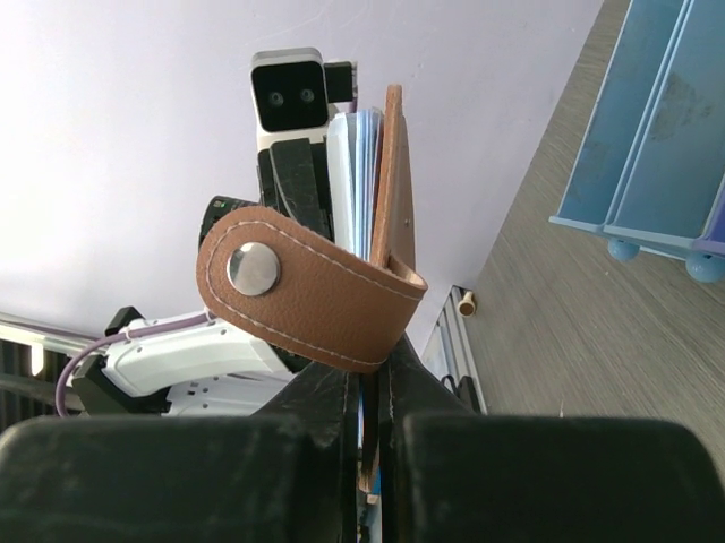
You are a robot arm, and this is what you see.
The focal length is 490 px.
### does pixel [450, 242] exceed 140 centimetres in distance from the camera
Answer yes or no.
No

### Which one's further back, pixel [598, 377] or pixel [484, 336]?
Pixel [484, 336]

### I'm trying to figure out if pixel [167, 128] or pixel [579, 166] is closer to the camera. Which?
Pixel [579, 166]

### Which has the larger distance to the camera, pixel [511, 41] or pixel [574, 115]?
Pixel [511, 41]

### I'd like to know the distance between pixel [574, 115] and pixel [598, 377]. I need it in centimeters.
30.4 centimetres

